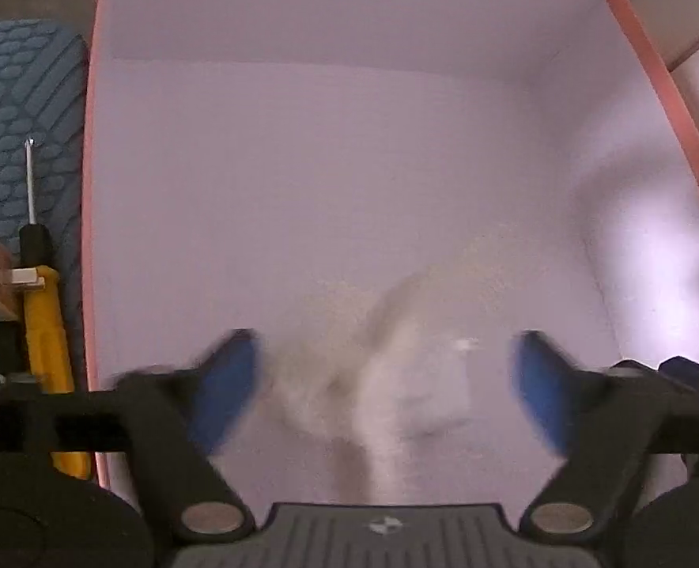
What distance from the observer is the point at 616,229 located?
1.168ft

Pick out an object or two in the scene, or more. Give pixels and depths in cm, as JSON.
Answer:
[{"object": "white plush toy", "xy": [391, 340], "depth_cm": 31.4}, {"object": "yellow-handled screwdriver", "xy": [44, 308], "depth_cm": 24.2}]

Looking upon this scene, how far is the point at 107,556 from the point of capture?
0.182 ft

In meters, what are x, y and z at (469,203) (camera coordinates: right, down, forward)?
(0.075, -0.050, 0.363)

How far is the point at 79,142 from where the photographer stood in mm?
285

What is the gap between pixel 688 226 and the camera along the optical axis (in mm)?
299

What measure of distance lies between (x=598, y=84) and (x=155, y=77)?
280 millimetres

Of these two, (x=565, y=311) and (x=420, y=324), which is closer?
(x=420, y=324)

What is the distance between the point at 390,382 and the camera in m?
0.305

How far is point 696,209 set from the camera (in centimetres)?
29.2

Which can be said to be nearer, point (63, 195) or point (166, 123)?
point (63, 195)

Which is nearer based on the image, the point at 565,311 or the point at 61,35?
the point at 61,35

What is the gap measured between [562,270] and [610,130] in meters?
0.097

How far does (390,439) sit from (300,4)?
0.782ft

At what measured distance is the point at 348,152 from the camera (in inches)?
13.57

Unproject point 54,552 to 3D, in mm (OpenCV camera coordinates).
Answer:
(-33, 31, 55)

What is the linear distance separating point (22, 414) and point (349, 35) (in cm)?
30.9

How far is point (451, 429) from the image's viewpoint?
0.309m
